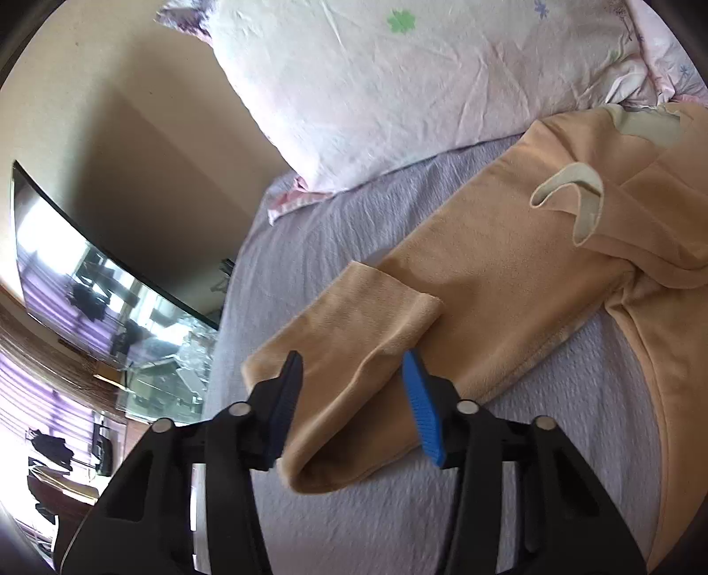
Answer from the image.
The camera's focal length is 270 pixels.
1. Locate the lilac bed sheet with one point.
(309, 230)
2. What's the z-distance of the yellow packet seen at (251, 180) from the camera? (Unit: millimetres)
can't see any yellow packet
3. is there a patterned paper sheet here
no
